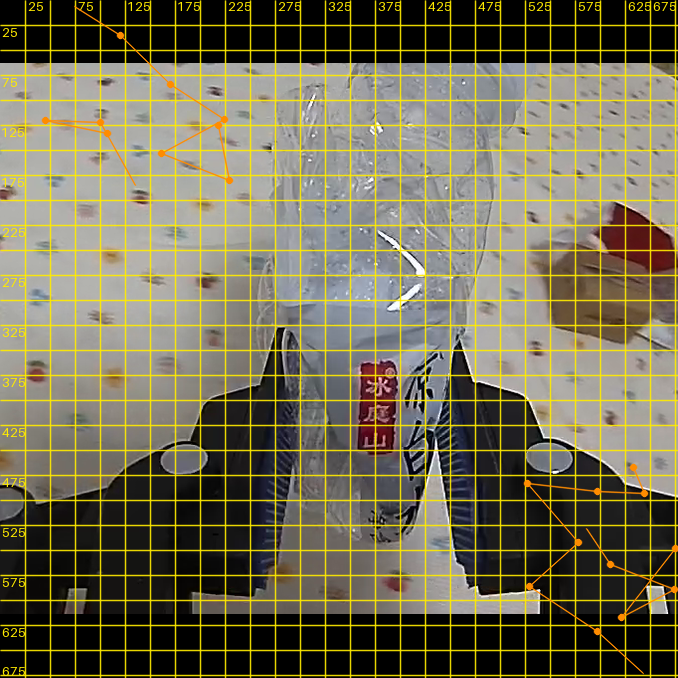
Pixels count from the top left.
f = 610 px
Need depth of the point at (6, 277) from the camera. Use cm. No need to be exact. 19
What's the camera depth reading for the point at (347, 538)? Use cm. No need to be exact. 19
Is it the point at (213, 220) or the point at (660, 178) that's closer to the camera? point at (213, 220)
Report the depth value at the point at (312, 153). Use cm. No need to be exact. 10
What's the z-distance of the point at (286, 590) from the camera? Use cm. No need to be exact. 17
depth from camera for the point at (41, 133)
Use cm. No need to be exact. 23
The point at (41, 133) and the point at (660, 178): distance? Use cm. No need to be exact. 40
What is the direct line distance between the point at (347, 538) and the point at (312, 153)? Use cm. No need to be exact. 13
